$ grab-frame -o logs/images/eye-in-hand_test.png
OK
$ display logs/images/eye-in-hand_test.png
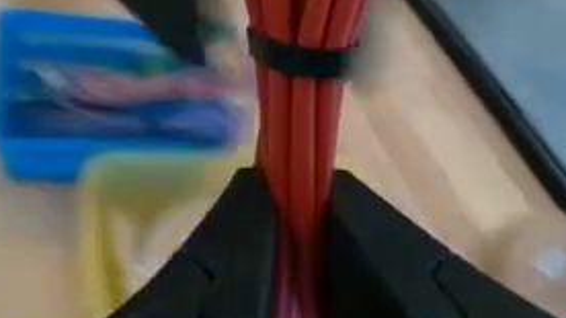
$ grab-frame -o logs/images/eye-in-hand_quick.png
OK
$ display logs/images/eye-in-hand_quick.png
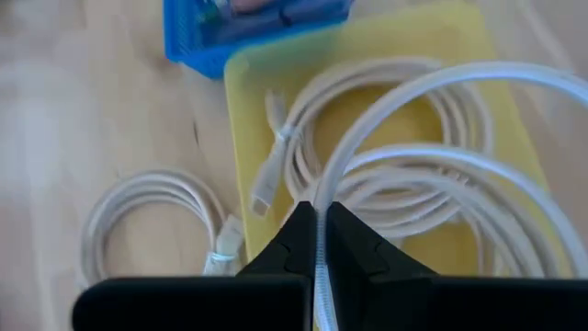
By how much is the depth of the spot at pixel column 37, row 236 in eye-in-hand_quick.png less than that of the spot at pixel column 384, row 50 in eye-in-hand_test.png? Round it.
14 in.

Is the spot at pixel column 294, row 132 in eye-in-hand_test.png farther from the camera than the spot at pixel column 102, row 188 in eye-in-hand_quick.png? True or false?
False.

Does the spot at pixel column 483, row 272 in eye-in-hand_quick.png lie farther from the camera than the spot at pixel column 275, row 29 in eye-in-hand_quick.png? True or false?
False.

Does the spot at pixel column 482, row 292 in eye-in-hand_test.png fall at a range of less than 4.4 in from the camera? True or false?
True.

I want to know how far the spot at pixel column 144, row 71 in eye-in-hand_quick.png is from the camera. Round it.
13 in.

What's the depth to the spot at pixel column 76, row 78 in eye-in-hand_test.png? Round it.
17 in.

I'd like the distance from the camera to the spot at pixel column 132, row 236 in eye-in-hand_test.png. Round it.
16 in.

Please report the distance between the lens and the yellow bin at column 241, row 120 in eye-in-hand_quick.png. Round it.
9 in.

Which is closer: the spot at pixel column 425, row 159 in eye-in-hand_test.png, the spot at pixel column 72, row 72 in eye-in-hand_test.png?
The spot at pixel column 72, row 72 in eye-in-hand_test.png.

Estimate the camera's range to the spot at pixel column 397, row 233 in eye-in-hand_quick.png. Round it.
8 in.

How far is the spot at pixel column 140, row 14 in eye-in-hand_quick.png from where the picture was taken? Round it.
13 in.

